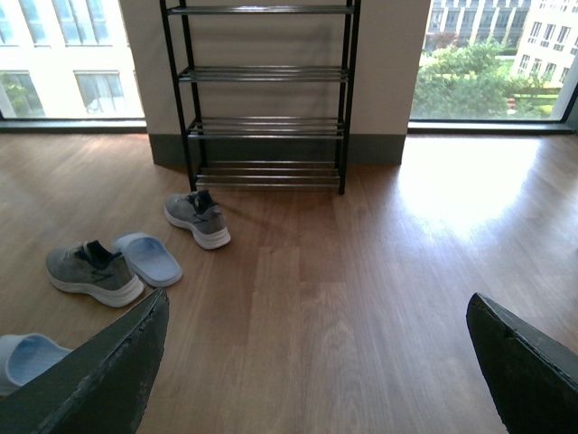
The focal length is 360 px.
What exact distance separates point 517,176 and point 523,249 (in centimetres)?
45.8

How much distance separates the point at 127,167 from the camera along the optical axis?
131.0 centimetres

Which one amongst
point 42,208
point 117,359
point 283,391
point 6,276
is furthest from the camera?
point 42,208

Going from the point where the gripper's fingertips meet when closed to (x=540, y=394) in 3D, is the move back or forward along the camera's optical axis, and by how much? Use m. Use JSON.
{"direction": "back", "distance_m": 0.027}

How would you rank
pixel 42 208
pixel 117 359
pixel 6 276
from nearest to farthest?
pixel 117 359, pixel 6 276, pixel 42 208

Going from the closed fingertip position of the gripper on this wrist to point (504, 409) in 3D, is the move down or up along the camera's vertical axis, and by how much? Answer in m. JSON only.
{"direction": "down", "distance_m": 0.022}

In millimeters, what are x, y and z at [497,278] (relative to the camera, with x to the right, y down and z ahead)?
(489, 136, 840)

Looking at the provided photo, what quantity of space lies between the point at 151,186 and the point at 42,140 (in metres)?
0.71

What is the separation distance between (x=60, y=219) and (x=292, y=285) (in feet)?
2.36

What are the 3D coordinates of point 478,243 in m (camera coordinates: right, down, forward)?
(0.502, 0.060, 0.951)

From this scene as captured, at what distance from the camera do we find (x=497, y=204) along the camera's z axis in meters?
1.11

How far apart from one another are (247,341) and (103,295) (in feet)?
1.05

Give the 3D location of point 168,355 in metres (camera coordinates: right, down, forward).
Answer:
(-0.227, 0.253, 0.673)

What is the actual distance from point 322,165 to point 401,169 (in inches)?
11.34

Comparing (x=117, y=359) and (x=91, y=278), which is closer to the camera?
(x=117, y=359)

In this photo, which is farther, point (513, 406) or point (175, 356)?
point (175, 356)

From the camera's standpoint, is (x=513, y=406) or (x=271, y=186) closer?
(x=513, y=406)

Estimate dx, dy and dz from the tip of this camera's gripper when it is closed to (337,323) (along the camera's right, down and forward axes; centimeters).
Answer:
(9.0, 18.6, 63.4)

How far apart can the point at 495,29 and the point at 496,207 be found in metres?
0.89

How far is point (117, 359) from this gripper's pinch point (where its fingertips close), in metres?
0.05

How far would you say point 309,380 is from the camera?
63.3cm

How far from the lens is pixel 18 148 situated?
4.745 feet

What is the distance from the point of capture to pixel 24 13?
145.5cm

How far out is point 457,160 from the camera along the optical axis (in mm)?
1383

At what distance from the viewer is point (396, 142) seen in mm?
1312

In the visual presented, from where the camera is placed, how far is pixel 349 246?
937mm

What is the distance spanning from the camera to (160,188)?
3.893 feet
